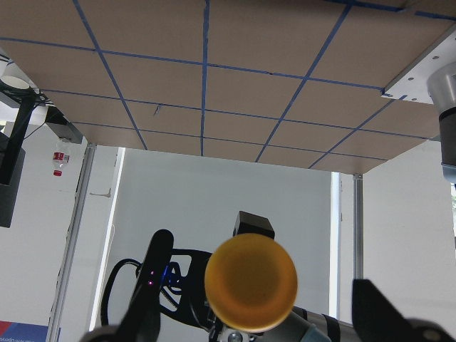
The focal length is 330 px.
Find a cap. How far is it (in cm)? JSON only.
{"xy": [251, 281], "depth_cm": 16.6}
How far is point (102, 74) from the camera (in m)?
0.844
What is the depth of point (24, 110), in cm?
112.3
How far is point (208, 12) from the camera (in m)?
0.598
